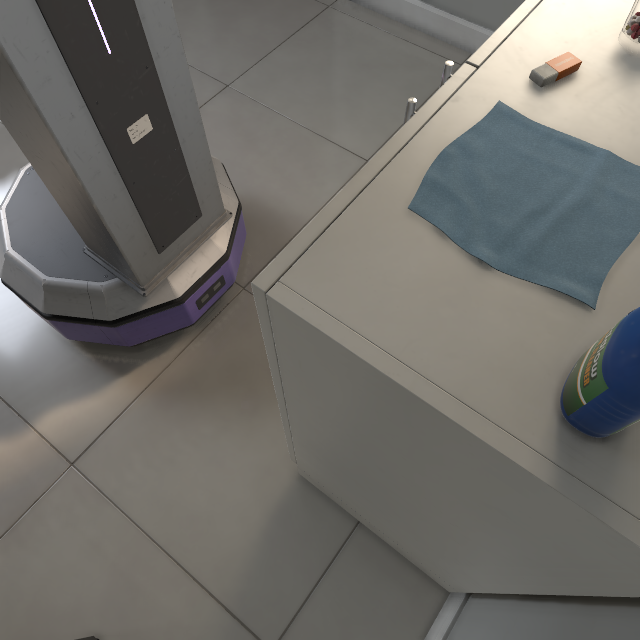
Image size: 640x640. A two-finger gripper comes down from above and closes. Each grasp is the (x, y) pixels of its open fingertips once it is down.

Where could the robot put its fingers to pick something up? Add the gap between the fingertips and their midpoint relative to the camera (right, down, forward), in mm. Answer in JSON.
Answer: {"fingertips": [[540, 62], [568, 82]], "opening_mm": 45, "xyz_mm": [276, -292, 595]}

